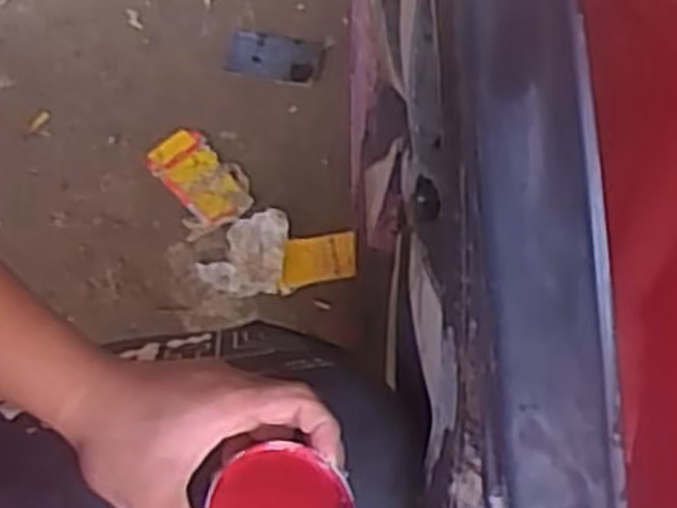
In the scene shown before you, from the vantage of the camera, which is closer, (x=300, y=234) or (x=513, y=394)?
(x=513, y=394)

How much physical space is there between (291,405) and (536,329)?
0.826 feet

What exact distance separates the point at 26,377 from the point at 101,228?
1.993ft

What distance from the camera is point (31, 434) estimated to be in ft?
1.853

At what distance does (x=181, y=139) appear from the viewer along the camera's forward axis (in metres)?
1.172

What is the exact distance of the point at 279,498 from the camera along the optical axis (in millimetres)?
528

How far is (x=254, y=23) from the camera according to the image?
1271mm

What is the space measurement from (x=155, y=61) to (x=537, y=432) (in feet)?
3.318

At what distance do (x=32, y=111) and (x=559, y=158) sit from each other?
39.96 inches

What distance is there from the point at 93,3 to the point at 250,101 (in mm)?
266

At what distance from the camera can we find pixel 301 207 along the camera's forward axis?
1115 millimetres

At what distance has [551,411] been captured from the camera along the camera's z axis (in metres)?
0.308

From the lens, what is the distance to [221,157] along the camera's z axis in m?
1.163

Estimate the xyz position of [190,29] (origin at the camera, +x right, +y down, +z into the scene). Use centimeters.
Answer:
(-19.2, -29.2, 126.3)

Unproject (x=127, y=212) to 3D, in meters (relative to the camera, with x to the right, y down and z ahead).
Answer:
(-0.243, -0.048, 1.120)

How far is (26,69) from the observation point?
1.218 meters

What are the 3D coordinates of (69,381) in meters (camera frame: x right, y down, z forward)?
(-0.143, 0.067, 0.518)

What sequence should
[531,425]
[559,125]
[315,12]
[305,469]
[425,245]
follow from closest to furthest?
[559,125]
[531,425]
[305,469]
[425,245]
[315,12]

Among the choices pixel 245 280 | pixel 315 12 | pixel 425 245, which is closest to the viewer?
pixel 425 245

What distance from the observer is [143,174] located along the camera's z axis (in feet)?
3.774

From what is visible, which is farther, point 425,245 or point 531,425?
point 425,245

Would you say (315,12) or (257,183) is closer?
(257,183)

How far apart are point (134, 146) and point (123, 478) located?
2.339 ft
